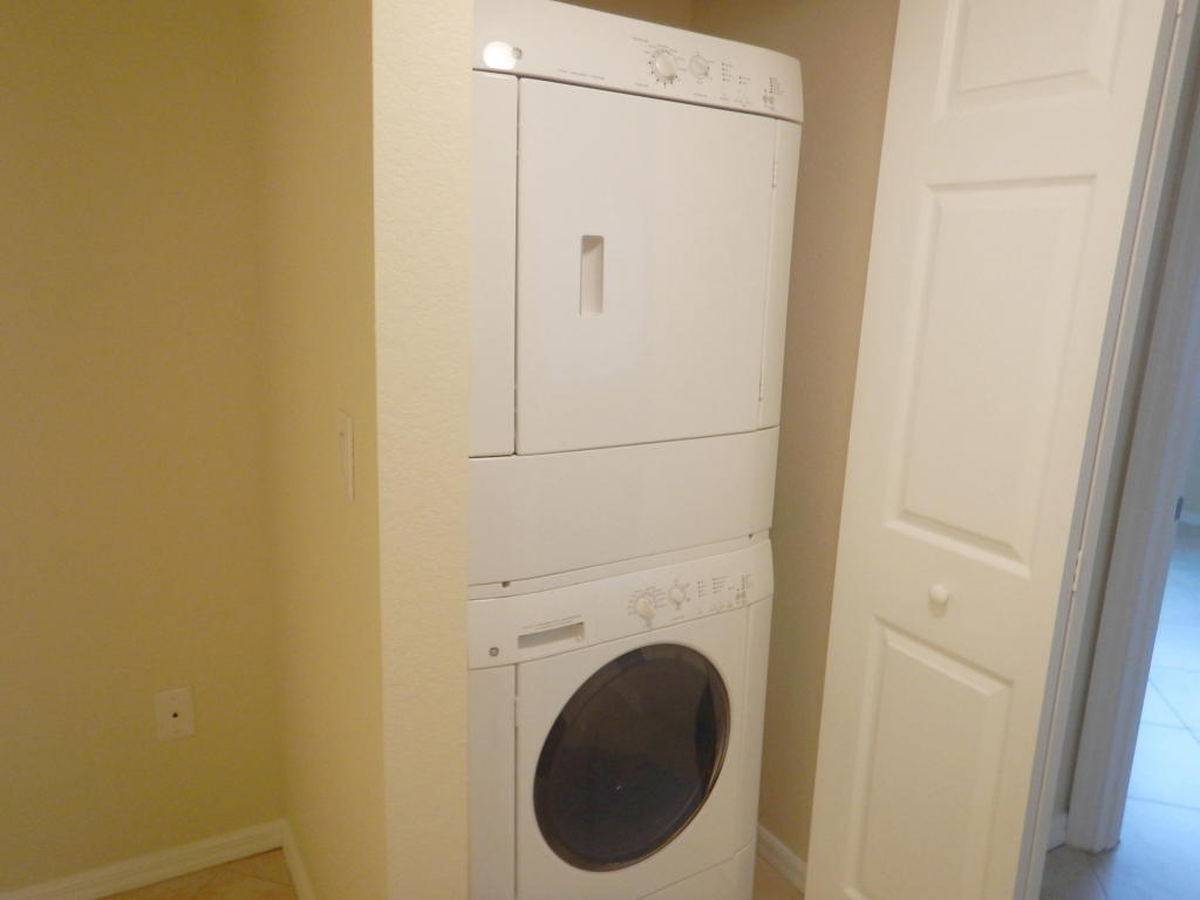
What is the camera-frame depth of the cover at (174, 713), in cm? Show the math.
Edges: (175, 688), (175, 738)
True span across the line of sight: about 11.1 cm
Span in pixels = 738 - 688 = 50 px
Focal length: about 830 px
Distance from the camera = focal length * true span / span in pixels = 830 * 11.1 / 50 = 184.3 cm
